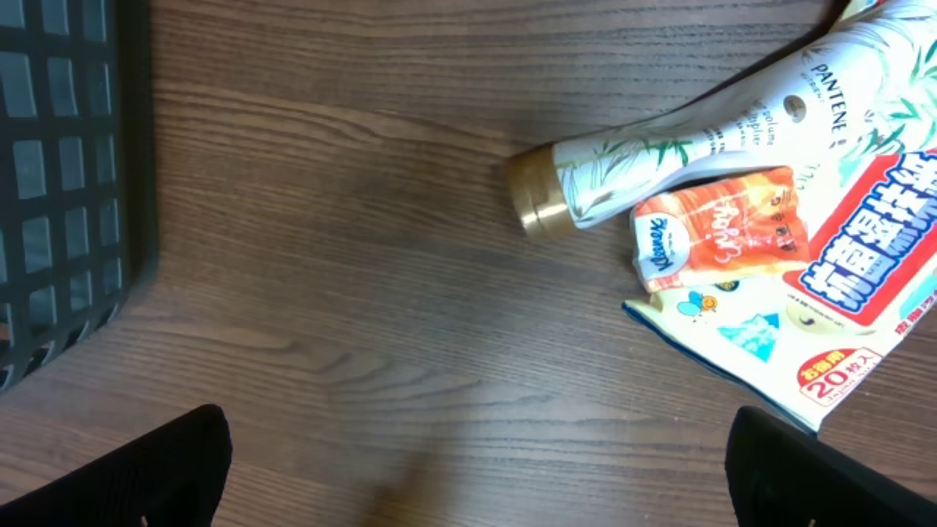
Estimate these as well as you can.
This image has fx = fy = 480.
depth of the packet located at <721, 233>
(in cm) A rough figure will do. Leave out the unit.

23

I'd like to know the width of the packet located at <721, 233>. (in cm) A rough figure will do. Leave out the unit.

5

please estimate depth for the white Pantene tube located at <838, 103>
(in cm) A rough figure will do. Leave out the unit.

20

